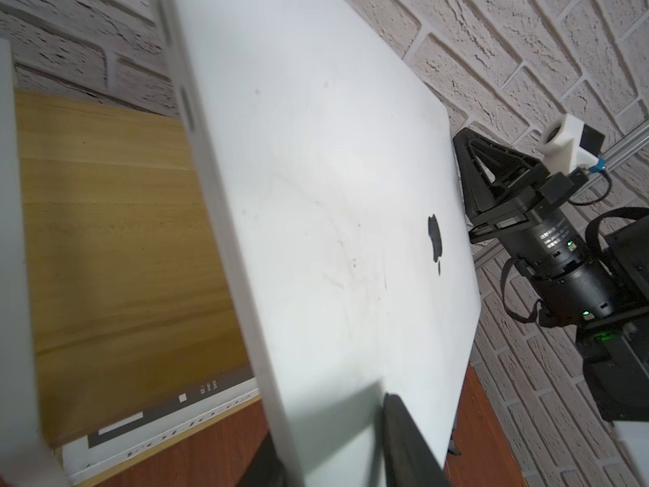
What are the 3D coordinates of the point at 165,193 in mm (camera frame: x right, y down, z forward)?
(-105, -31, 193)

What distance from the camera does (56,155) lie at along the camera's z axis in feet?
0.557

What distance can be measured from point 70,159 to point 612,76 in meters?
0.725

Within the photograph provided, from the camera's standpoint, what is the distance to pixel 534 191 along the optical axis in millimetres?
233

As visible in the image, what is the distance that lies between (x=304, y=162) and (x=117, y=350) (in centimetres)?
11.8

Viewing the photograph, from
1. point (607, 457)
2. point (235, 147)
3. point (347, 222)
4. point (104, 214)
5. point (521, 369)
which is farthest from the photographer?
point (521, 369)

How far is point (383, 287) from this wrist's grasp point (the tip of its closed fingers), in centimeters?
4.2

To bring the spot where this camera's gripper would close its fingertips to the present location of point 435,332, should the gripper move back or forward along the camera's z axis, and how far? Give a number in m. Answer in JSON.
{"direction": "forward", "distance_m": 0.059}

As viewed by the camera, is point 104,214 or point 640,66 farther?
point 640,66

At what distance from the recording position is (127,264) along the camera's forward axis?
0.499 ft

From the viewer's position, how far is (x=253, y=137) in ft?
0.215

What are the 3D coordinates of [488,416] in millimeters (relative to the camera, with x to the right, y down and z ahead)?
(417, 408, 649)

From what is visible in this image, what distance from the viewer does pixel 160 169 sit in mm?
203

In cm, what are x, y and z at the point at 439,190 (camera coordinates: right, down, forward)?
(9.2, -3.9, 21.1)

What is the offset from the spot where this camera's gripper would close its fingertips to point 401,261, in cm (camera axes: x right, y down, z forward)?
(3.0, -4.4, 3.6)

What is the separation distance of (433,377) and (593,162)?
27.3 centimetres

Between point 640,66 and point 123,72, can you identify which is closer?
point 123,72

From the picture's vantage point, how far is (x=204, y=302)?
0.160 meters

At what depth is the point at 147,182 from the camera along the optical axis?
191 mm

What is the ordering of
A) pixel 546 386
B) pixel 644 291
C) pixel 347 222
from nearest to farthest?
pixel 347 222, pixel 644 291, pixel 546 386

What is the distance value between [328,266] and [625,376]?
29.8cm

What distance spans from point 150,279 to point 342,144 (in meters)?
0.123

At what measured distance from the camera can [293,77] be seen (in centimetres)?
8.3

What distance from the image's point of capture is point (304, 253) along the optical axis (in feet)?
0.243

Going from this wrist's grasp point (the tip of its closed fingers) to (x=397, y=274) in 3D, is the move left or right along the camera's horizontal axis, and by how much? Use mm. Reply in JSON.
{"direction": "right", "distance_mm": 26}

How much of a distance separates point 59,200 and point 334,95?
0.507ft

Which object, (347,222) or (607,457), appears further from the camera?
(607,457)
